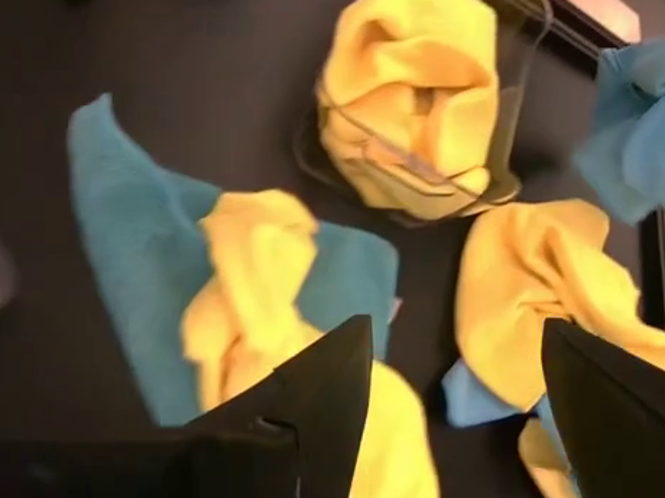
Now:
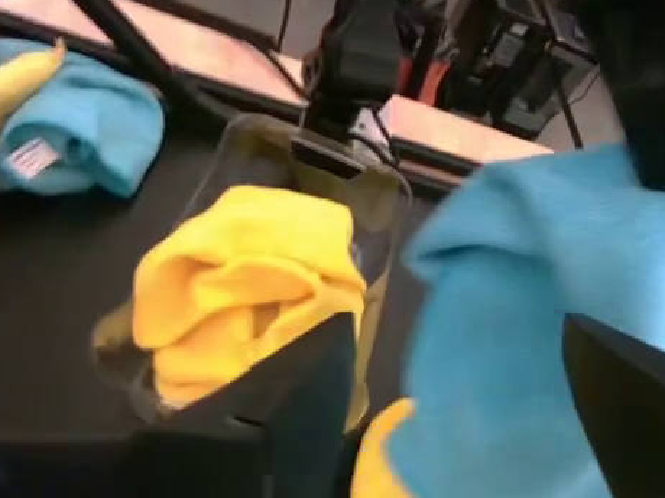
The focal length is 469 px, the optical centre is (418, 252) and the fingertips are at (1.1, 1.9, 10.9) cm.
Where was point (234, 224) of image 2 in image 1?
[419, 1]
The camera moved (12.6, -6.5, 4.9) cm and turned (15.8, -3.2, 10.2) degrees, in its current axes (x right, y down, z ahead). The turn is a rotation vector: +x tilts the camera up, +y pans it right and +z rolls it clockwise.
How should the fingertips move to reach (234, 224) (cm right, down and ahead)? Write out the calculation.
Same point in image 1: (419, 1)
Lens distortion: small
Corrected for the turn = (419, 1) rotated by (-15.8, 3.2, -10.2) degrees = (415, 150)
Parallax in x = 415 - 234 = 181 px
Pixels from centre = 415 - 418 = -3 px
Depth = (focal length * move right - pixels from centre * move ahead) / parallax = (469 * 12.6 - (-3) * 4.9) / 181 = (5909.4 - (-14.7)) / 181 = 5924.1 / 181 = 32.7 cm
Right of the camera = (x - centre x) * depth / focal length = (234 - 418) * 32.7 / 469 = -12.8 cm
Down from the camera = (y - centre y) * depth / focal length = (224 - 252) * 32.7 / 469 = -2.0 cm
From the fingertips = (right, down, depth) - fingertips = (-12.8, -2.0, 32.7) - (1.1, 1.9, 10.9) = (-13.9, -3.9, 21.8) cm
Is that point where the fingertips would close? no
